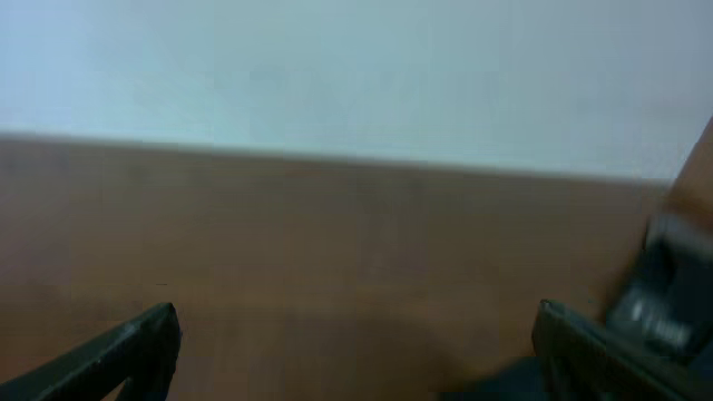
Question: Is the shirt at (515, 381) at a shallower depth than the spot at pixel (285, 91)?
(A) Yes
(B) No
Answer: A

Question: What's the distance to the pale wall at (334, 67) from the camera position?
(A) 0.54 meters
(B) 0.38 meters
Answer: A

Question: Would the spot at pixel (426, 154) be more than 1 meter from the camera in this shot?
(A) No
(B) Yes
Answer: A

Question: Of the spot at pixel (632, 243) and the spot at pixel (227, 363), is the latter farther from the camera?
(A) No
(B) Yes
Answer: A

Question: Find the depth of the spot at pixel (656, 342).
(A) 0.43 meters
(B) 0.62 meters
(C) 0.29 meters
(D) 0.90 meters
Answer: C

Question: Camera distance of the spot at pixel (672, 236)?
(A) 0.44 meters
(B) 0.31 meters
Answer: A

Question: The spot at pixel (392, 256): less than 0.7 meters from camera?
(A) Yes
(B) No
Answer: A

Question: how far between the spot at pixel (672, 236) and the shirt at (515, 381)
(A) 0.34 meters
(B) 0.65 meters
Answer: A

